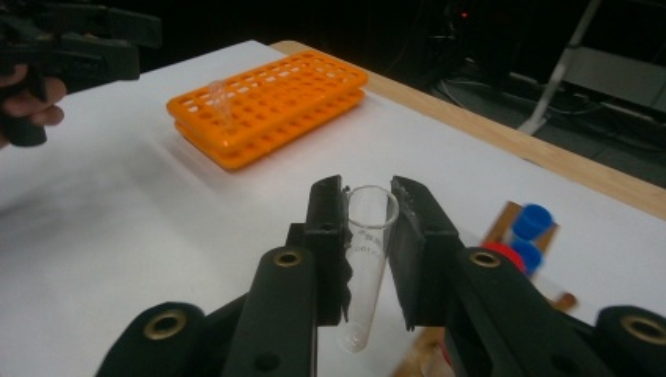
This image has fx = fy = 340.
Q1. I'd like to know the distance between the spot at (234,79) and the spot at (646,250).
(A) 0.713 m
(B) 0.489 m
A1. B

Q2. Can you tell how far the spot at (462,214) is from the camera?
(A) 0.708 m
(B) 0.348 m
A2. B

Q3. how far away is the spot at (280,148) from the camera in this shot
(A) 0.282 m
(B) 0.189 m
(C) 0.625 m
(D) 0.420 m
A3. D

